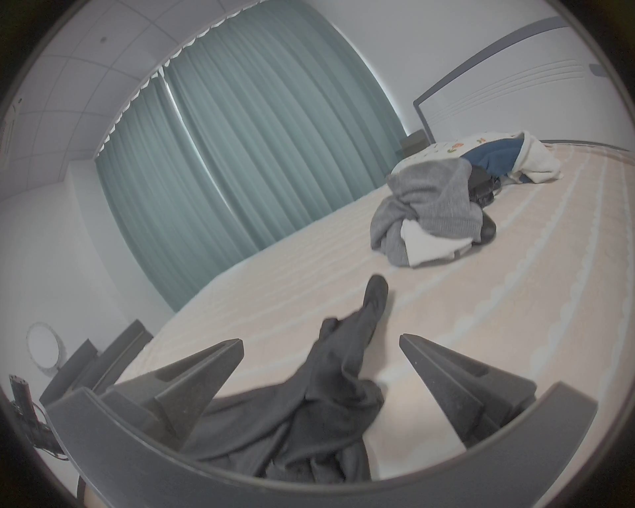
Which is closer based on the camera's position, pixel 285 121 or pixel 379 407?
pixel 379 407

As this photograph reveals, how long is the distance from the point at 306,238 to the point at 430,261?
63.0cm

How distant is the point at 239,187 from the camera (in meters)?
1.36

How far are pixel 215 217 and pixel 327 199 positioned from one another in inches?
40.97

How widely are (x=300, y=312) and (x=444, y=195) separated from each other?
11.39 inches

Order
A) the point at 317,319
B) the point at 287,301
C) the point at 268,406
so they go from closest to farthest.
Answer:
the point at 268,406, the point at 317,319, the point at 287,301

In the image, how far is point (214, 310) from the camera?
53.9cm

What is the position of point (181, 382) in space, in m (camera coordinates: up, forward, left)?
(-0.045, 0.042, 0.048)

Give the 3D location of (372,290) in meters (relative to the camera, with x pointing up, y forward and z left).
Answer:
(-0.039, 0.177, -0.060)

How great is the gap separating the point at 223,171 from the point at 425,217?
5.276 feet

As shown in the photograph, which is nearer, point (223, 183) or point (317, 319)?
point (317, 319)

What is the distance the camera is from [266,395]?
0.15m

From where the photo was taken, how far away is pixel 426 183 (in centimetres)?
23.4

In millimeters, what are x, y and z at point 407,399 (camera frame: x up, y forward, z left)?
(-115, 101, -72)

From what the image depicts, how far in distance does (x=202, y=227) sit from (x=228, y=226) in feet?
0.93

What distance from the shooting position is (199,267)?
1.61m

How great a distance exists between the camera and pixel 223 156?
4.123 ft

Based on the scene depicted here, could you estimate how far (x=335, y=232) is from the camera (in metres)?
0.64

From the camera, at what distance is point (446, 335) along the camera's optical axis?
0.423 feet

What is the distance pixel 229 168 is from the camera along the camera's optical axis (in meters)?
1.30

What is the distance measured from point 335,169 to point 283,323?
52.66 inches

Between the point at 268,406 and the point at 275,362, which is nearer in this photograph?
the point at 268,406

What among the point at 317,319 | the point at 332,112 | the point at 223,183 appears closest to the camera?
the point at 317,319
